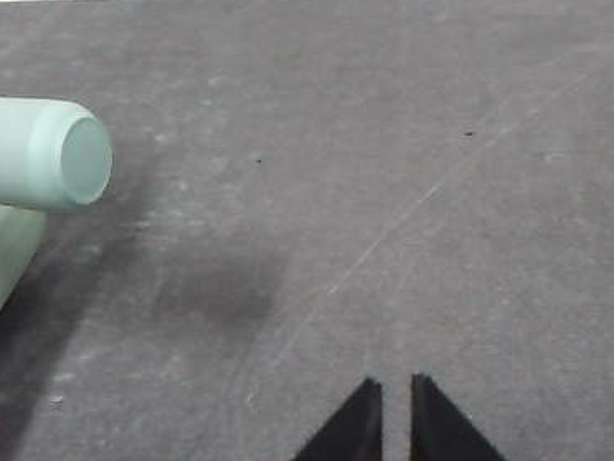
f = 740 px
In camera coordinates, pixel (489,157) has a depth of 41.9 centimeters.
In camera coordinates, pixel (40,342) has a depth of 31.8 centimeters.
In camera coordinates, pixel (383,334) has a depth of 30.5 centimeters.
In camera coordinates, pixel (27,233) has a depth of 31.9 centimeters.
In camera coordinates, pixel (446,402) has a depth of 11.0 centimeters.
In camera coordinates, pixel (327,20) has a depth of 62.8 centimeters.
